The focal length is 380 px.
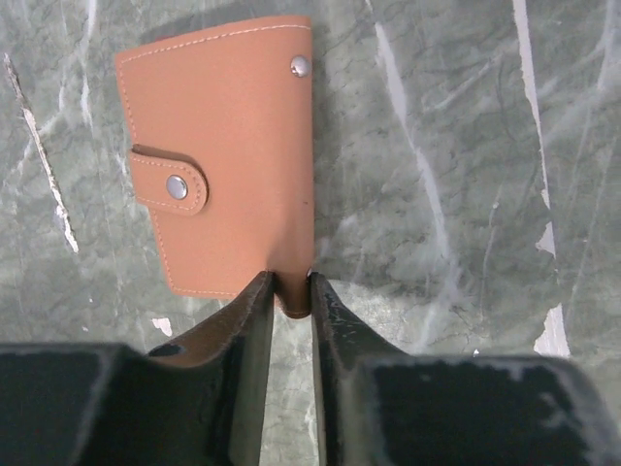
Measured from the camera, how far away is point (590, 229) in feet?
0.39

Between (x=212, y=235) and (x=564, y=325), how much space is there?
13.3 cm

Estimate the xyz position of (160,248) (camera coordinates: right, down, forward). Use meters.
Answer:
(-0.066, 0.006, 0.168)

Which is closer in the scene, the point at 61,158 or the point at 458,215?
the point at 458,215

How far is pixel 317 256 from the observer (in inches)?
6.18

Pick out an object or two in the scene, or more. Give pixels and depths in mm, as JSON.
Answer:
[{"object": "card holder", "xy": [223, 164], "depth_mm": 140}]

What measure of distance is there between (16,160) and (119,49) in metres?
0.10

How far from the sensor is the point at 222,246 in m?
0.15

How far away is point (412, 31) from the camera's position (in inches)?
4.82

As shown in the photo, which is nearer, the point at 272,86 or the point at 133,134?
the point at 272,86

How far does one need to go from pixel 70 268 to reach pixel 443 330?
0.670ft

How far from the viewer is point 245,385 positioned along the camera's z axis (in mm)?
81

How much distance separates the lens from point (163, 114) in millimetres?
143

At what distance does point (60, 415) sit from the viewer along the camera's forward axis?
3.0 cm

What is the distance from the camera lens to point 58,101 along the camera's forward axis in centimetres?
18.6

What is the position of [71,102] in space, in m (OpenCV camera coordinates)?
(-0.116, -0.065, 0.184)

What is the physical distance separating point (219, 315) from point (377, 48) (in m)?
0.10

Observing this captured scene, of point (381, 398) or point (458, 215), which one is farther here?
point (458, 215)
